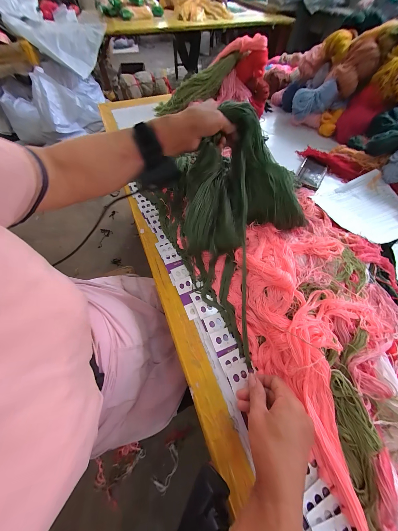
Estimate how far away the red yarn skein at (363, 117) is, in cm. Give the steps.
Opposite edges: (334, 139), (380, 93)
Actual size ≈ 22.7 cm
Size in the image = √((380 - 334)² + (139 - 93)²) = 65 px
Focal length ≈ 180 px
Distance = focal length × actual size / size in the image = 180 × 22.7 / 65 = 62.9 cm
